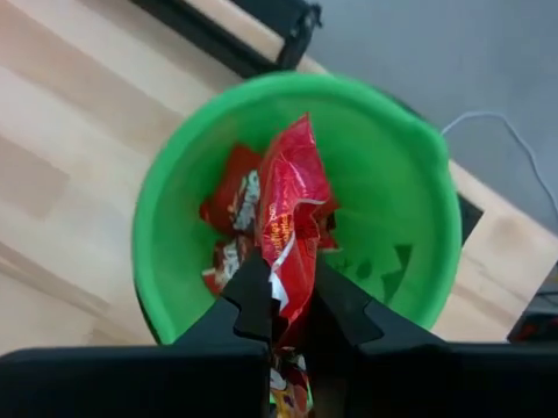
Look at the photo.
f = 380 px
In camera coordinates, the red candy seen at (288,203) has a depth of 9.5 cm.
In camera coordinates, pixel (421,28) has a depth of 119.8 cm.
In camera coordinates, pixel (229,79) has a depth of 30.1 cm.
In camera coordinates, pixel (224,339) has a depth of 6.0 cm.
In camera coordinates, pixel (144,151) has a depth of 29.6 cm.
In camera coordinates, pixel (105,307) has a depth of 30.5 cm.
